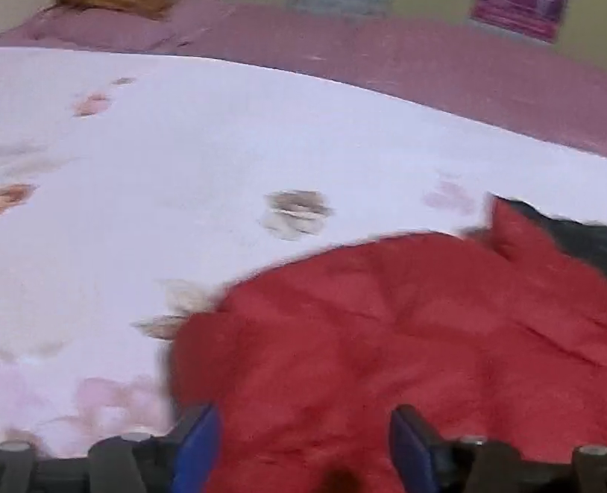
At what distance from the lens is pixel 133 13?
1.40 m

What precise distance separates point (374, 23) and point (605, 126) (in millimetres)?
759

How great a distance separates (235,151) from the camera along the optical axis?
1.249 ft

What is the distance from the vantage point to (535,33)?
2.08m

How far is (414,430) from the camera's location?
0.12 metres

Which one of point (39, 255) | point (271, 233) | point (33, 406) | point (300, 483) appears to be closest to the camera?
point (300, 483)

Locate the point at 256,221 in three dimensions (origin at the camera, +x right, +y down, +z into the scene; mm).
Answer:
(-28, -15, 323)

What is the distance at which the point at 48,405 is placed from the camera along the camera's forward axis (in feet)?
0.67

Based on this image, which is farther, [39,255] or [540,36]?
[540,36]

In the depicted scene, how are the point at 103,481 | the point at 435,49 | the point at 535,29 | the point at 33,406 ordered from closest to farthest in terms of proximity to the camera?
the point at 103,481, the point at 33,406, the point at 435,49, the point at 535,29

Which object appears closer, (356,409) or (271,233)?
(356,409)

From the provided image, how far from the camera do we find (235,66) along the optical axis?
490 mm

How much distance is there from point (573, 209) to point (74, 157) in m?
0.37

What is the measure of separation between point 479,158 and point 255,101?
18.8cm

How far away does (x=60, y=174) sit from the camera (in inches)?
13.15

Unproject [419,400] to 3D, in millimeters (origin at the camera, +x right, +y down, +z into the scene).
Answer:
(46, 61, 212)

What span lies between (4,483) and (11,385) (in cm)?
14.9

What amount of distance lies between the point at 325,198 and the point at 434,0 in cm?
204.4

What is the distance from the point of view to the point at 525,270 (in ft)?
0.94

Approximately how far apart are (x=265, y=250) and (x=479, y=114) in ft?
3.33

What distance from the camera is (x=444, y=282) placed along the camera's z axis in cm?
26.5

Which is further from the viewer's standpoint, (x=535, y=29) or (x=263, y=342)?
(x=535, y=29)

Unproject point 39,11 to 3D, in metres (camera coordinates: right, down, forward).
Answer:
(-0.715, -0.654, 1.301)
